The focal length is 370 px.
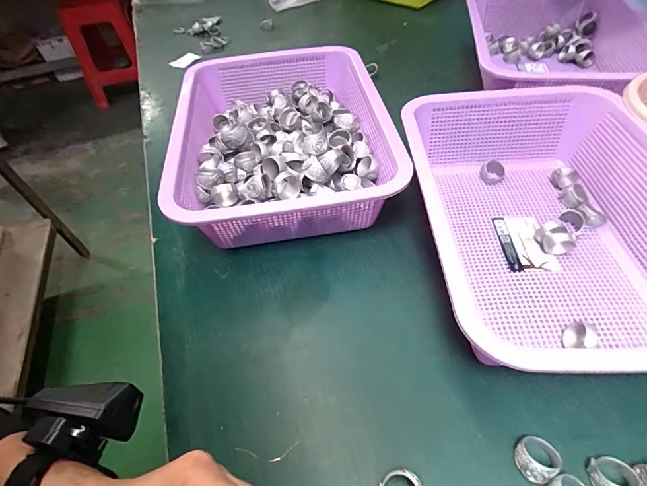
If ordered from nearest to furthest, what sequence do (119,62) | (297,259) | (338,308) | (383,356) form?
(383,356) → (338,308) → (297,259) → (119,62)

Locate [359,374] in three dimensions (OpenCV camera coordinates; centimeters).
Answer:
(2.9, 10.5, 29.4)

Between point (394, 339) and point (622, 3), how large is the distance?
23.42 inches

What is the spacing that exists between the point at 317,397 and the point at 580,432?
0.186m

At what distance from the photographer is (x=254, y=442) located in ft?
0.853

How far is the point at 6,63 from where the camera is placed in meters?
1.726

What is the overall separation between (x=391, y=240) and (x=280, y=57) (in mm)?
295

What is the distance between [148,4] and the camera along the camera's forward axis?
0.788 m

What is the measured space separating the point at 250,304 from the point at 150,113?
36.1 centimetres

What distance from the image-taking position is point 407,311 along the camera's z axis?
1.061ft

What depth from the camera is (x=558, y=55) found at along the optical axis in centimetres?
58.4

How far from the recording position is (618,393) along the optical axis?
273 mm

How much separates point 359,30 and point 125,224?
41.44 inches

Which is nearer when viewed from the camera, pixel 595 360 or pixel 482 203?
pixel 595 360

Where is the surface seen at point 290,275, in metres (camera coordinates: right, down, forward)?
(-0.032, 0.032, 0.357)

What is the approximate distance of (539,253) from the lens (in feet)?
1.148

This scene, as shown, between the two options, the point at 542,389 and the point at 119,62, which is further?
the point at 119,62

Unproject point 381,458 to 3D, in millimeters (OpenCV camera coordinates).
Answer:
(40, 148, 253)

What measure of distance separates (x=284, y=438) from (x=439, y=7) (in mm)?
886

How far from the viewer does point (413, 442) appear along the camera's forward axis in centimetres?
25.9

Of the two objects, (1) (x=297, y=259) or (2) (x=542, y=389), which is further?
(1) (x=297, y=259)

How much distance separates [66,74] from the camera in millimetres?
1704

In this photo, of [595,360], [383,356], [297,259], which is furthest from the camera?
[297,259]
